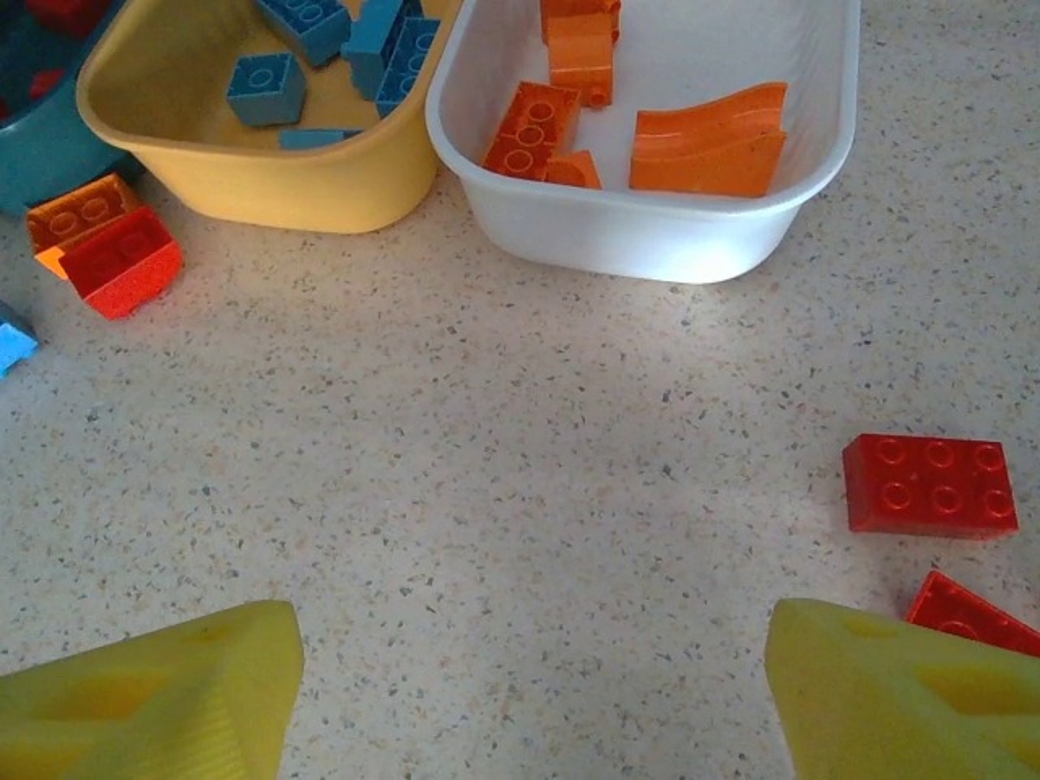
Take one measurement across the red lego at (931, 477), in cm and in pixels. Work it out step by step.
Real size: about 3.3 cm
Edges: (928, 534), (934, 439)
Apparent size = sqrt((934 - 928)^2 + (534 - 439)^2) = 95 px
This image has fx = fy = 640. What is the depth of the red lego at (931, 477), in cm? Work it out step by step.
Distance from the camera = focal length * real size / apparent size = 640 * 3.3 / 95 = 22.2 cm
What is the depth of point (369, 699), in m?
0.23
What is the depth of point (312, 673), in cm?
23.0
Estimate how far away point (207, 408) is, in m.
0.28
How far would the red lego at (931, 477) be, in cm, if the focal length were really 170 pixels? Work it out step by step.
Distance from the camera = focal length * real size / apparent size = 170 * 3.3 / 95 = 5.9 cm
